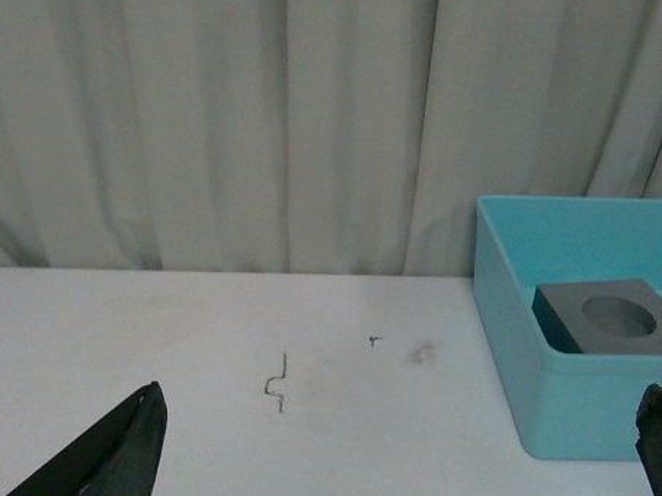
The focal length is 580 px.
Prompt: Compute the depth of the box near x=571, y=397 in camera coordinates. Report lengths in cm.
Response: It's roughly 36.4 cm from the lens.

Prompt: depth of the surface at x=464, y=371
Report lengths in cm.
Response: Maybe 48.4 cm.

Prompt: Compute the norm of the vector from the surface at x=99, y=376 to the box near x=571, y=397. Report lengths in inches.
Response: I'd say 14.3 in.

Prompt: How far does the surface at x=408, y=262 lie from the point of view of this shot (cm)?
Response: Close to 60.3 cm.

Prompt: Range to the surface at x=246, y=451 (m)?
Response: It's roughly 0.410 m from the lens.

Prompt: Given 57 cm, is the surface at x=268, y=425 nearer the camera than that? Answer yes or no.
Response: Yes.

